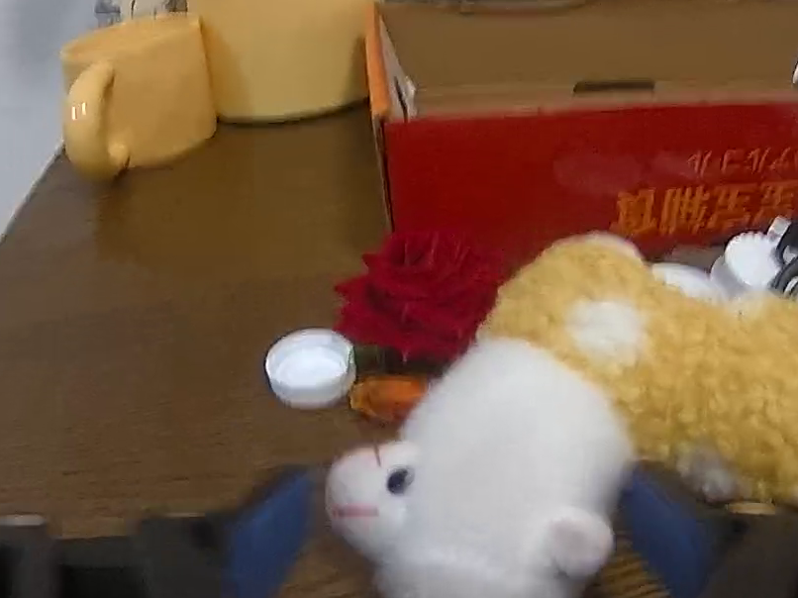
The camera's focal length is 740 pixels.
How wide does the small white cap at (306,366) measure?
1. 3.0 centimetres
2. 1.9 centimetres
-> 1.
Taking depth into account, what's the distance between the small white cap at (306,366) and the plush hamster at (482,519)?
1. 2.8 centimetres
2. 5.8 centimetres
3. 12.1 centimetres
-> 3.
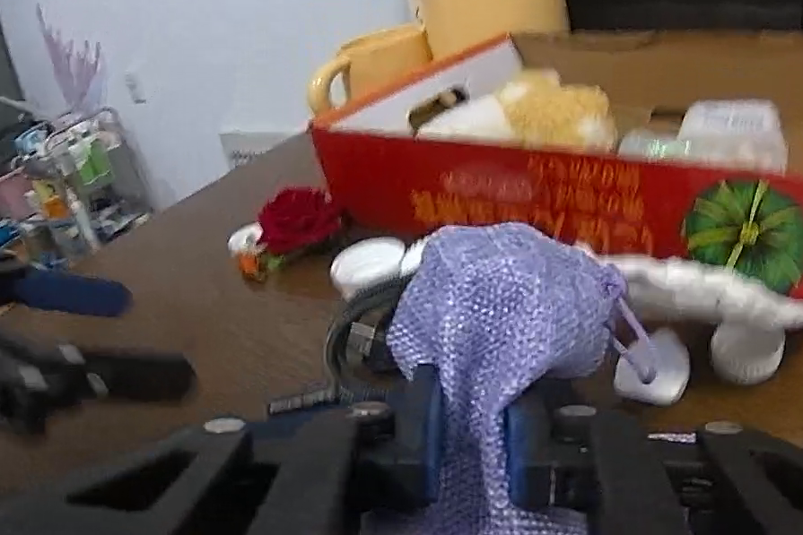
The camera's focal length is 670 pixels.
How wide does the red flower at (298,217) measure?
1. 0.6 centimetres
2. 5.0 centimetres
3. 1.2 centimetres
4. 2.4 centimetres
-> 2.
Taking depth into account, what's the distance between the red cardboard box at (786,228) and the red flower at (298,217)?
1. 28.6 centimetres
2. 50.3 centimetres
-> 1.
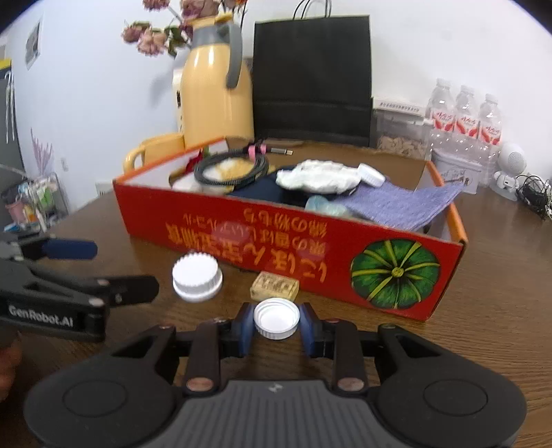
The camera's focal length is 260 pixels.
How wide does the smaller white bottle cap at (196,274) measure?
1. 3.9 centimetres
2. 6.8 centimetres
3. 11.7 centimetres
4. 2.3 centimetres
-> 1.
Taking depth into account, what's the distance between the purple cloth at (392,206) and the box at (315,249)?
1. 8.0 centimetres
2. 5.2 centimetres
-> 1.
